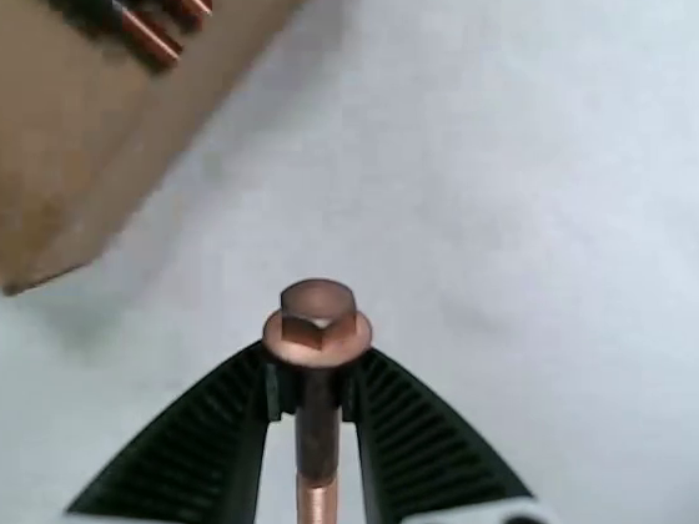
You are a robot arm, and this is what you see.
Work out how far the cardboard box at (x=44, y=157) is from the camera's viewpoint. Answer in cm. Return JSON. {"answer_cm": 20.5}
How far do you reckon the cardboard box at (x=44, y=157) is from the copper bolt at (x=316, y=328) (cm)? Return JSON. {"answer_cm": 14.7}
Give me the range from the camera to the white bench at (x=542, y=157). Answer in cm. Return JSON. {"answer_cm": 19.1}
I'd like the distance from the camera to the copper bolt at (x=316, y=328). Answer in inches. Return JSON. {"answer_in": 4.5}
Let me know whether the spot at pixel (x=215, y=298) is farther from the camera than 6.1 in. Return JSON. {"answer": true}
